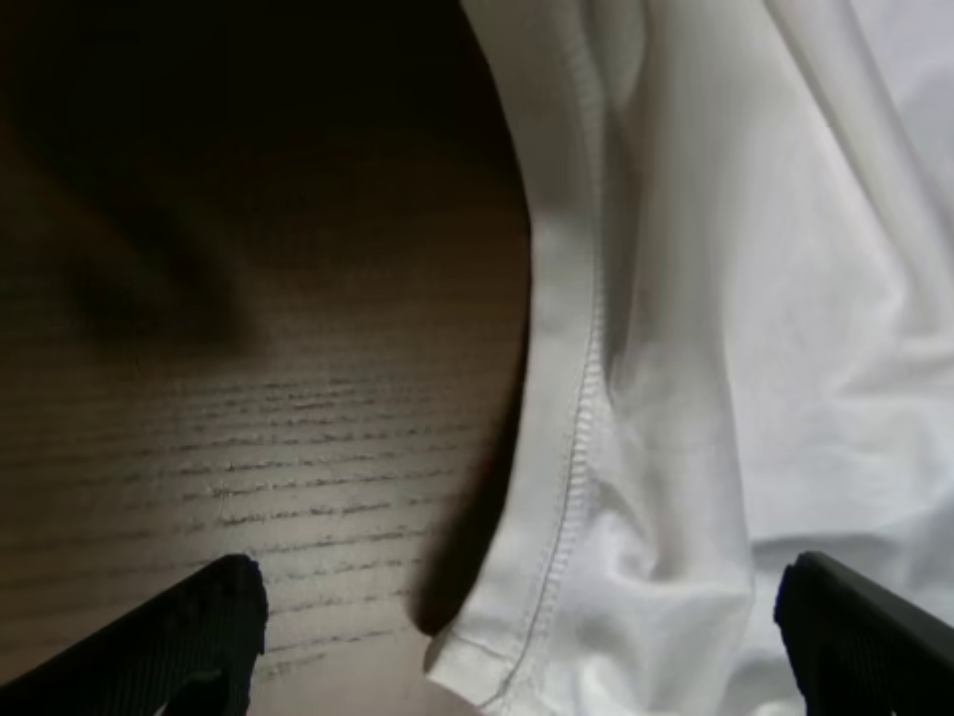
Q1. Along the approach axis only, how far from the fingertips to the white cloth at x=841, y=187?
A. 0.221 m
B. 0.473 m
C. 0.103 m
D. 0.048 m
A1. C.

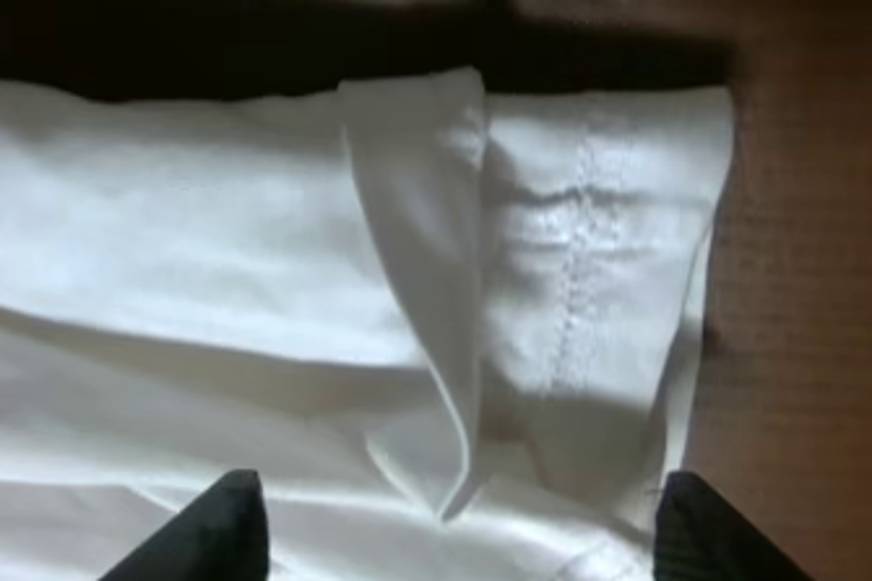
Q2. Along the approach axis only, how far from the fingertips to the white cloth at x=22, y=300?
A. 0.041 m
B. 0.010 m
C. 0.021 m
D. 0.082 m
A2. A.

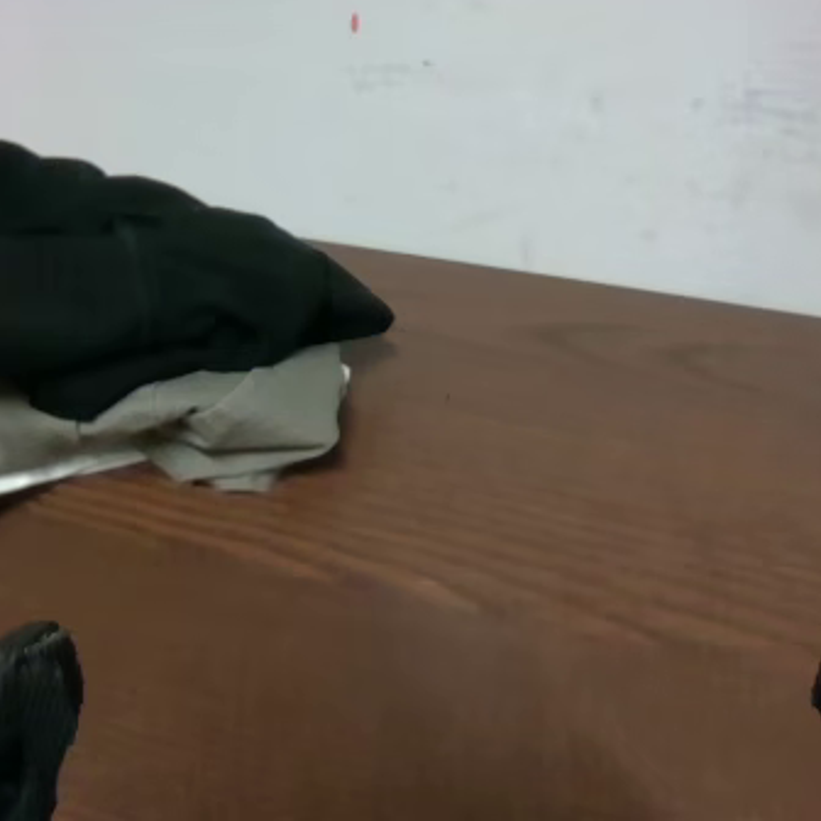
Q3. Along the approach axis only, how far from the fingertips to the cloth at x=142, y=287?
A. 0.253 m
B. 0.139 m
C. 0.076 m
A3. A.

